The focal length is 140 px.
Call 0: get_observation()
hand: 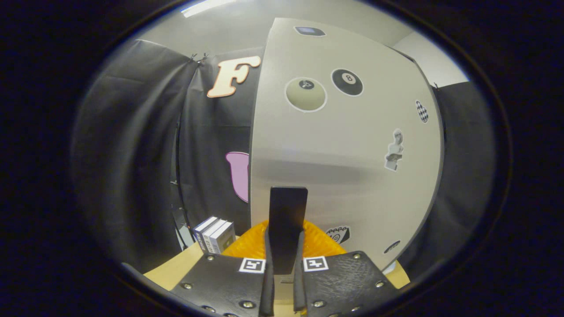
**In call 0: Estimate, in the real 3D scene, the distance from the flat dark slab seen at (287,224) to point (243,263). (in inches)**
About 2.3 inches.

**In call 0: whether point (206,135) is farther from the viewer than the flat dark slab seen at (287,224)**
Yes.

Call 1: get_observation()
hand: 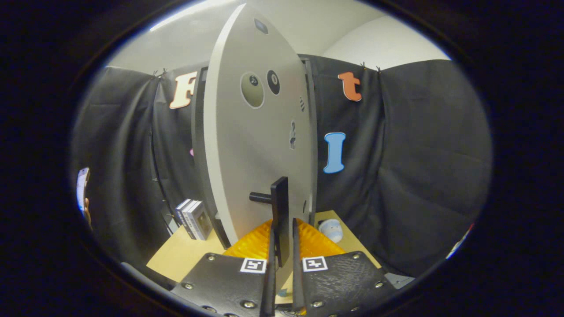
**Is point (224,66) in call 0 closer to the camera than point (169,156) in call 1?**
Yes.

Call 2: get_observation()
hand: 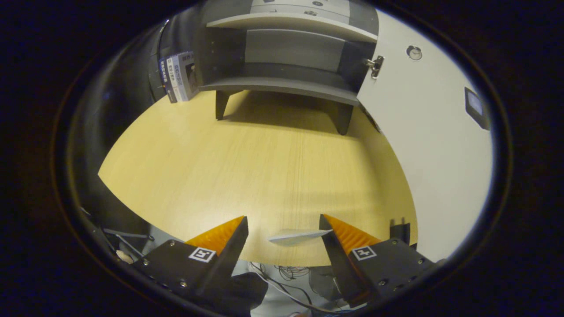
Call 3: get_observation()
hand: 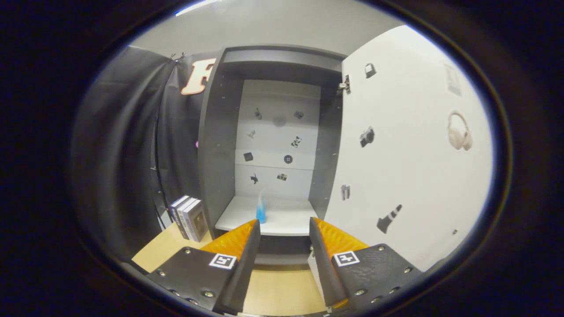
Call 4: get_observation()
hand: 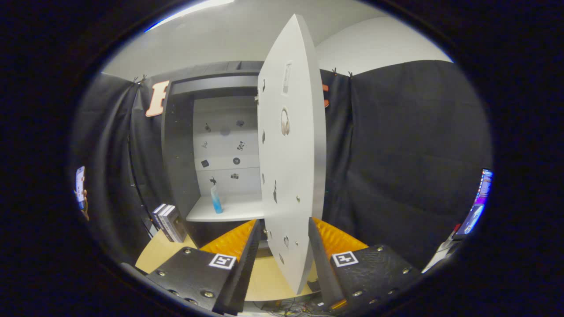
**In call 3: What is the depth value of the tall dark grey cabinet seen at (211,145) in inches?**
About 13.6 inches.

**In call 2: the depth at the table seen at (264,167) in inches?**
About 10.9 inches.

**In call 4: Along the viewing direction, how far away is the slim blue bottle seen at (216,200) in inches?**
About 20.2 inches.

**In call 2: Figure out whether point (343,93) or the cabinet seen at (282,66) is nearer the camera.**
Point (343,93).

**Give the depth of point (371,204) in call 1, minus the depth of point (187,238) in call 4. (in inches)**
12.7 inches.

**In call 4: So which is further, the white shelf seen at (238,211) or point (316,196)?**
The white shelf seen at (238,211).

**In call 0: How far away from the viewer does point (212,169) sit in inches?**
About 24.0 inches.

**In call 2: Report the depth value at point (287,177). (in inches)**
About 10.6 inches.

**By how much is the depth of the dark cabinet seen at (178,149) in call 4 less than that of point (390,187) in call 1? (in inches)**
11.8 inches.

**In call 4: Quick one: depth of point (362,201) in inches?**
About 33.3 inches.

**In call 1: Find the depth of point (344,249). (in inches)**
About 22.4 inches.

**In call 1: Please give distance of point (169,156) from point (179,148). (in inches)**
About 4.0 inches.

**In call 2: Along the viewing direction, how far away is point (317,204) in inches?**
About 9.7 inches.

